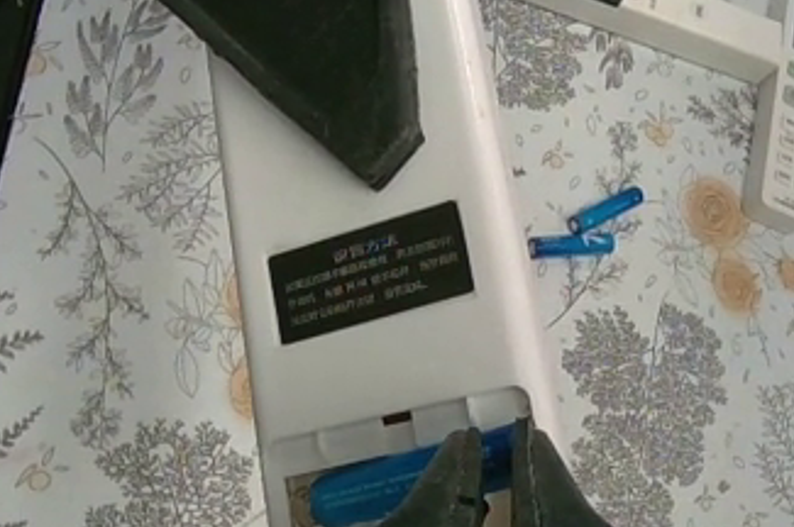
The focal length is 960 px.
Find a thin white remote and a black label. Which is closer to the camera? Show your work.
Thin white remote: pixel (785, 176), depth: about 50.9 cm
Black label: pixel (394, 267), depth: about 16.5 cm
Comparison: 16.5 < 50.9
Closer to the camera: black label
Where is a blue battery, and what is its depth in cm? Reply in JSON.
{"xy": [616, 206], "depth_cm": 47.6}
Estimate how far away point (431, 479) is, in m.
0.12
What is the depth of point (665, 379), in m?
0.47
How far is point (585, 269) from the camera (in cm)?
47.1
